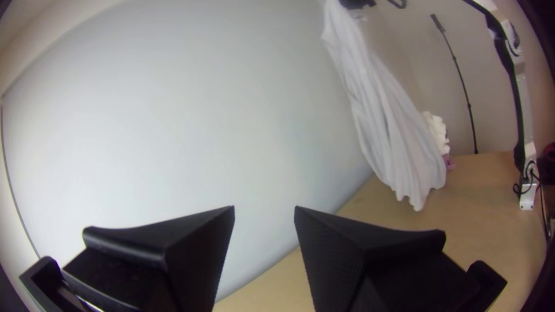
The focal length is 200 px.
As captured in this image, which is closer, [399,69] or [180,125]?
[180,125]

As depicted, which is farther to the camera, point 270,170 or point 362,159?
point 362,159

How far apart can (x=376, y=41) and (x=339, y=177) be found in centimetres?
113.1

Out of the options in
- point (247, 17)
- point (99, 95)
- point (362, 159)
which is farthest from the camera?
point (362, 159)

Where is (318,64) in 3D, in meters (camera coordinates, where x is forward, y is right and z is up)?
(0.837, 0.260, 0.449)

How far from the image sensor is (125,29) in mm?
517

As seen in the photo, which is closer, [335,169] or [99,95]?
[99,95]

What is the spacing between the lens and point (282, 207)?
28.28 inches

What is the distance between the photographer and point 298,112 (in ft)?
2.54

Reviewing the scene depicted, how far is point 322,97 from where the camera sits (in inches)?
32.62

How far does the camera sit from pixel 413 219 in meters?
0.44

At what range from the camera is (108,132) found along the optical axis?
50.7 cm

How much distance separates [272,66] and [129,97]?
0.55 meters

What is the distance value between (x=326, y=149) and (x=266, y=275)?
21.62 inches

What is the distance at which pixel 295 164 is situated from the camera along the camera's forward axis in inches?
29.64

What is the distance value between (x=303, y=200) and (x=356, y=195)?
12.14 inches

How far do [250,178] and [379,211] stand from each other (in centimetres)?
46.2

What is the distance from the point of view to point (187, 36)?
2.013 ft

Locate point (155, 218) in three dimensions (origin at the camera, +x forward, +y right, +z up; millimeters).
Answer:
(553, -344, -186)

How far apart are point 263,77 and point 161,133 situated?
0.43 metres

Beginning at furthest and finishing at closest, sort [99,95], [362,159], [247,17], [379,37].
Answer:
[379,37]
[362,159]
[247,17]
[99,95]

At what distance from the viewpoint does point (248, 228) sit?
66.4 cm

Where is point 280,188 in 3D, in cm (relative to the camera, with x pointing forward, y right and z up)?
(72.0, 6.0, -10.2)
